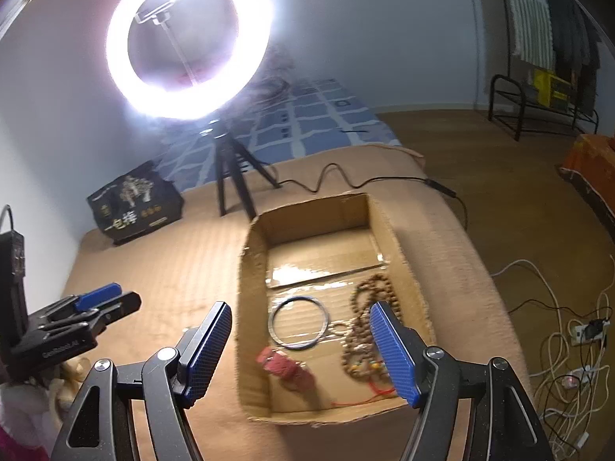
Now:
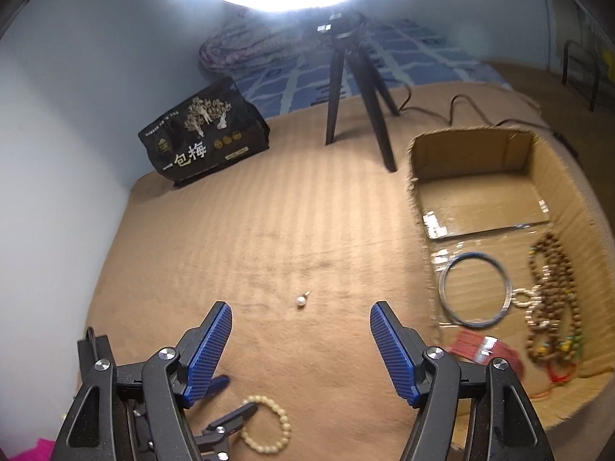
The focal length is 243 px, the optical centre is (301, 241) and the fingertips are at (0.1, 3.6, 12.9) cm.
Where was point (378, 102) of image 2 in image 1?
[244, 186]
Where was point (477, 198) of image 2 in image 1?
[313, 254]
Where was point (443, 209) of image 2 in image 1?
[283, 265]
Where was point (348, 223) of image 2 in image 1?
[220, 278]
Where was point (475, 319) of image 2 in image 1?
[295, 344]
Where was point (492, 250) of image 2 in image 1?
[318, 293]
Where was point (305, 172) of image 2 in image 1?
[201, 239]
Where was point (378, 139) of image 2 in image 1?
[247, 214]
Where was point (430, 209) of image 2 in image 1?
[273, 266]
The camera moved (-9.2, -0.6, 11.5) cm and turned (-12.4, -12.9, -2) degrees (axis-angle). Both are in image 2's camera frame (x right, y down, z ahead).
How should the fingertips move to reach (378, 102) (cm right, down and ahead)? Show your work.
Match in image 1: (244, 186)
Lens distortion: too large to triangulate
Depth ≈ 24.1 cm
Right of the camera ≈ 9.0 cm
Down from the camera ≈ -16.3 cm
Offset = (right, down, depth) − fingertips = (9.0, -16.3, 24.1) − (0.1, 3.6, 12.9) = (8.9, -19.9, 11.2) cm
Between the fingers? no
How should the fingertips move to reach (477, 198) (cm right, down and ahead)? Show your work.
Match in image 1: (313, 254)
Lens distortion: too large to triangulate
Depth ≈ 20.2 cm
Right of the camera ≈ 18.4 cm
Down from the camera ≈ -4.5 cm
Offset = (right, down, depth) − fingertips = (18.4, -4.5, 20.2) − (0.1, 3.6, 12.9) = (18.3, -8.1, 7.3) cm
Between the fingers? no
